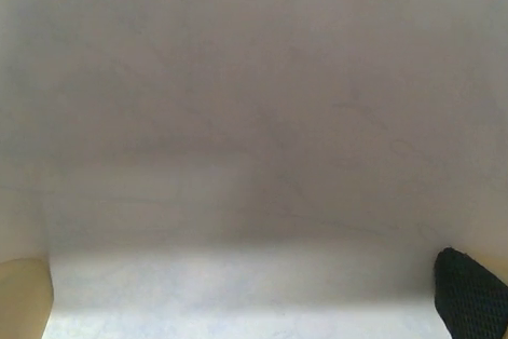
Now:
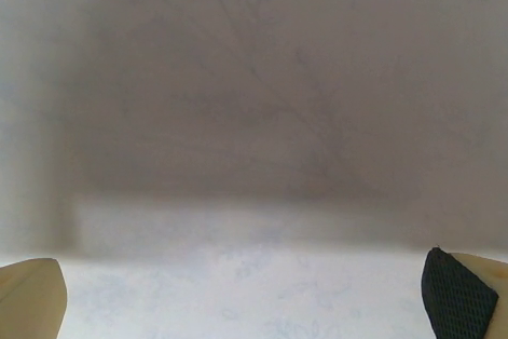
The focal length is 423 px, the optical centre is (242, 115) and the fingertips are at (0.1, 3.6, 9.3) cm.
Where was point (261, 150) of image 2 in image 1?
[214, 195]
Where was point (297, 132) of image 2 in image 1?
[251, 172]
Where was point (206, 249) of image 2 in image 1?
[172, 305]
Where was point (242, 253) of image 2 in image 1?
[212, 305]
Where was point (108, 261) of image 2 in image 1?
[67, 330]
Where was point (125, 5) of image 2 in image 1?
[45, 55]
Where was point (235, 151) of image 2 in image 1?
[186, 199]
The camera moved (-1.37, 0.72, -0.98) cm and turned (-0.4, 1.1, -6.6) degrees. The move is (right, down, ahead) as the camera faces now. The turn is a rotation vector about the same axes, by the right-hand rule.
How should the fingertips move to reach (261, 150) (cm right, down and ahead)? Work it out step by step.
Same point in image 1: (214, 195)
Lens distortion: small
Corrected for the turn = (214, 195) rotated by (0.4, -1.1, 6.6) degrees = (197, 188)
Disparity in x = 197 - 261 = -64 px
Pixels from centre = 197 - 242 = -45 px
Depth = (focal length * move right - pixels from centre * move ahead) / disparity = (423 * (-1.37) - (-45) * (-0.98)) / (-64) = (-579.51 - 44.1) / (-64) = -623.61 / (-64) = 9.7 cm
Right of the camera = (x - centre x) * depth / focal length = (261 - 242) * 9.7 / 423 = 0.4 cm
Down from the camera = (y - centre y) * depth / focal length = (150 - 115) * 9.7 / 423 = 0.8 cm
From the fingertips = (right, down, depth) - fingertips = (0.4, 0.8, 9.7) - (0.1, 3.6, 9.3) = (0.3, -2.8, 0.4) cm
Is that point where the fingertips would close? no
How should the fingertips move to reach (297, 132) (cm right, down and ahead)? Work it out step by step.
Same point in image 1: (251, 172)
Lens distortion: small
Corrected for the turn = (251, 172) rotated by (0.4, -1.1, 6.6) degrees = (236, 169)
Disparity in x = 236 - 297 = -61 px
Pixels from centre = 236 - 242 = -6 px
Depth = (focal length * move right - pixels from centre * move ahead) / disparity = (423 * (-1.37) - (-6) * (-0.98)) / (-61) = (-579.51 - 5.88) / (-61) = -585.39 / (-61) = 9.6 cm
Right of the camera = (x - centre x) * depth / focal length = (297 - 242) * 9.6 / 423 = 1.2 cm
Down from the camera = (y - centre y) * depth / focal length = (132 - 115) * 9.6 / 423 = 0.4 cm
From the fingertips = (right, down, depth) - fingertips = (1.2, 0.4, 9.6) - (0.1, 3.6, 9.3) = (1.1, -3.2, 0.3) cm
Is that point where the fingertips would close? no
